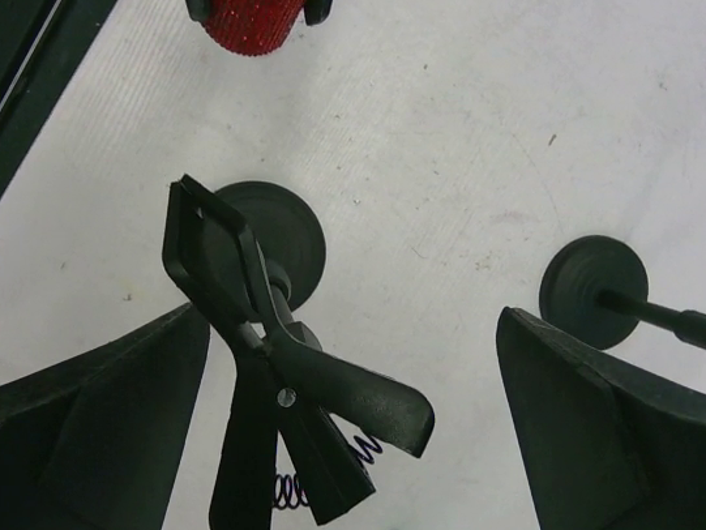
Estimate the camera's range to the point at column 469, row 263. Use cm.
44.7

checking depth order, the point at column 416, row 424 or the point at column 615, row 263 nearer the camera?
point at column 416, row 424

Compute the depth of the point at column 548, row 310 in camera coordinates. Use cm.
46.3

How far into the scene is the point at column 508, row 424, counting from the camera in cm?
48.3

Tell me the distance from the viewpoint to the point at column 475, row 300. Use cm.
45.5

the depth at the point at column 248, row 464 in cm?
10.6

Based on this photo, what's the distance between the point at column 548, row 310 and the point at column 508, row 424 in cm?
11.6

